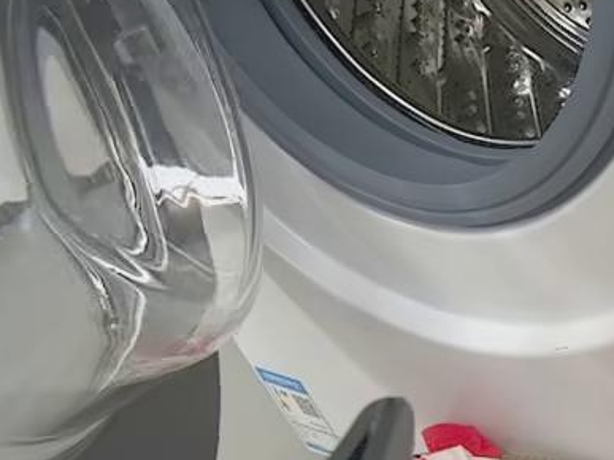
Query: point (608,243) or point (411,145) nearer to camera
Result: point (608,243)
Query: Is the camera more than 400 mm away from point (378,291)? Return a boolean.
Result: true
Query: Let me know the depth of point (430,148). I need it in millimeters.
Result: 507
